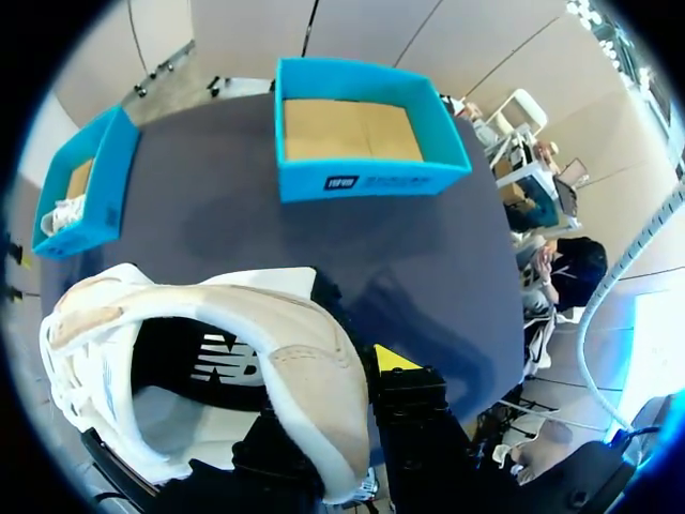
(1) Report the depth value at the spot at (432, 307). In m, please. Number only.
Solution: 0.483
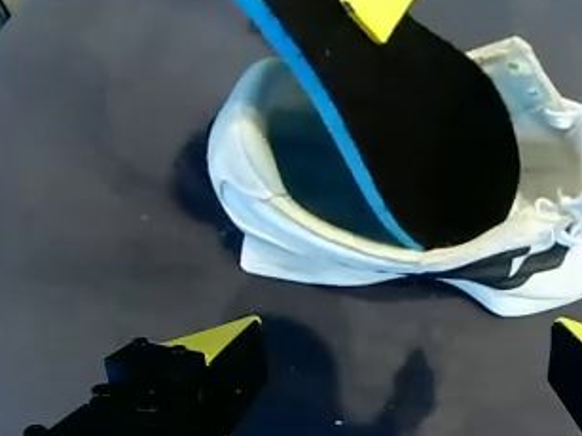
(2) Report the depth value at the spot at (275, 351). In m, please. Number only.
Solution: 0.219
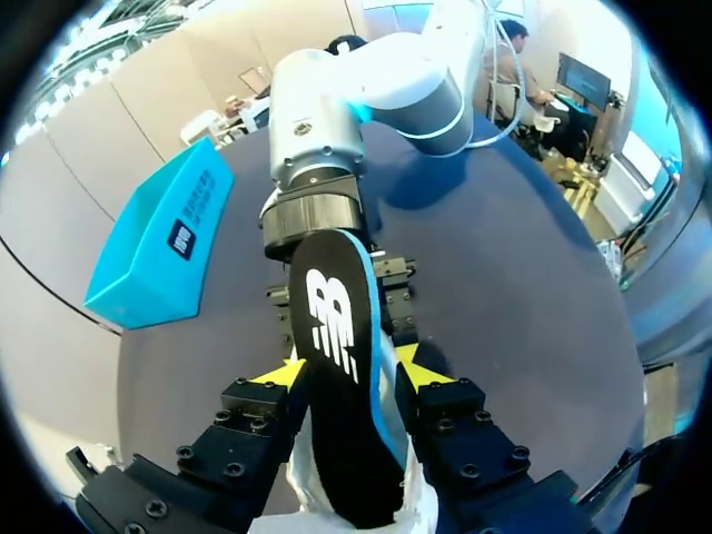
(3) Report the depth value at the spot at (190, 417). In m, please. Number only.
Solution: 0.228
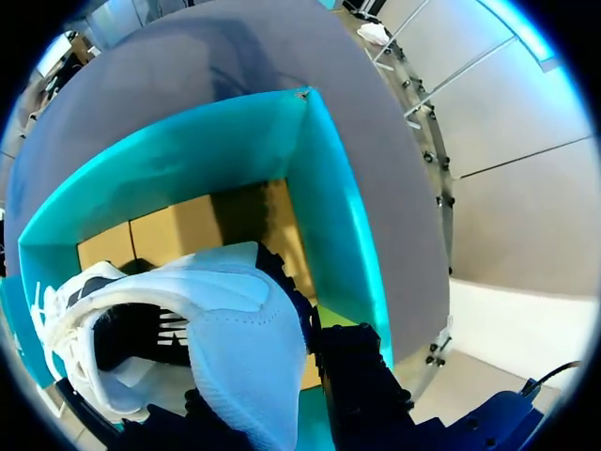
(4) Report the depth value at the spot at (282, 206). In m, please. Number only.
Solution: 0.225
